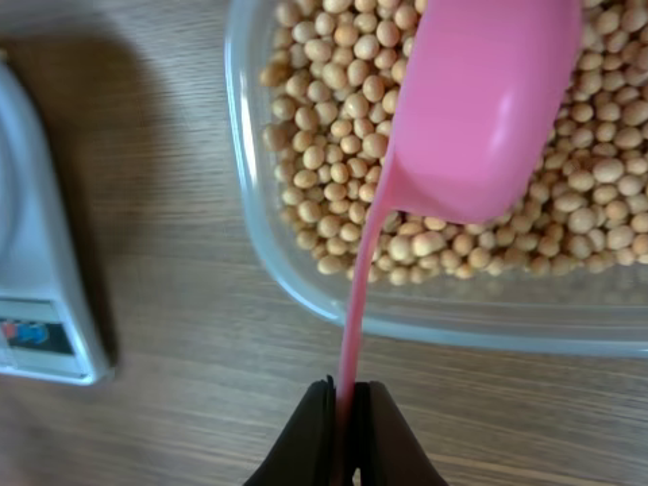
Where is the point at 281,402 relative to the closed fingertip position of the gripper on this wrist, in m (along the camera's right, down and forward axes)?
(-0.028, 0.054, 0.150)

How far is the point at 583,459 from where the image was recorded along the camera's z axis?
0.617ft

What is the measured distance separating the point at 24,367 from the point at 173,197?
0.173 metres

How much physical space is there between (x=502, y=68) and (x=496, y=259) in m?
0.061

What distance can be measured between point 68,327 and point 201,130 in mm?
146

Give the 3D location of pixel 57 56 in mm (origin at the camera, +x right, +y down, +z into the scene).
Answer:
(-141, -99, 239)

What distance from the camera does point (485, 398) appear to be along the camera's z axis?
0.198 metres

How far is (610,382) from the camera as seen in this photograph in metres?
0.175

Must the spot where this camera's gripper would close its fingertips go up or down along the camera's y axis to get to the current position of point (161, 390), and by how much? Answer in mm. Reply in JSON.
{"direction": "down", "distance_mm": 58}

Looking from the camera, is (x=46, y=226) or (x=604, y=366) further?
(x=46, y=226)

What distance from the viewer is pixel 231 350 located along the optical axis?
248mm

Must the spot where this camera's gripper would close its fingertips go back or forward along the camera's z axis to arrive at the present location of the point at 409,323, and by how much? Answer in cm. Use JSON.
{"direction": "forward", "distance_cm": 3.0}

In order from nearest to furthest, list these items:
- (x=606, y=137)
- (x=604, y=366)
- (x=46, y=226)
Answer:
(x=606, y=137) < (x=604, y=366) < (x=46, y=226)

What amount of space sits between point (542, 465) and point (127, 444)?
262 mm

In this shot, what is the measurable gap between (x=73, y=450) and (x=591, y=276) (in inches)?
14.34

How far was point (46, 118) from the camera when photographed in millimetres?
253

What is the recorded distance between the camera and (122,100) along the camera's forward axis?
0.231 meters

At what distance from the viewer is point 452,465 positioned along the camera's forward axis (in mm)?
214

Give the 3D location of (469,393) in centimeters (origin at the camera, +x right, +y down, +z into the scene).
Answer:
(6.8, 7.0, 20.1)

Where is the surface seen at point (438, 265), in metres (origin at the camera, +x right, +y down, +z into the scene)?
(0.038, 0.007, 0.144)

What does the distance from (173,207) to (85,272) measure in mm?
84

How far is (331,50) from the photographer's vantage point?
14.7 centimetres

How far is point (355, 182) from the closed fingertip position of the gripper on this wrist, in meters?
0.082

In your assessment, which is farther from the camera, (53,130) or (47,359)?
(47,359)

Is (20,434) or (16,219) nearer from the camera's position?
(16,219)

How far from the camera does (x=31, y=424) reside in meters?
0.342

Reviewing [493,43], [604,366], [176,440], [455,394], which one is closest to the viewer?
[493,43]
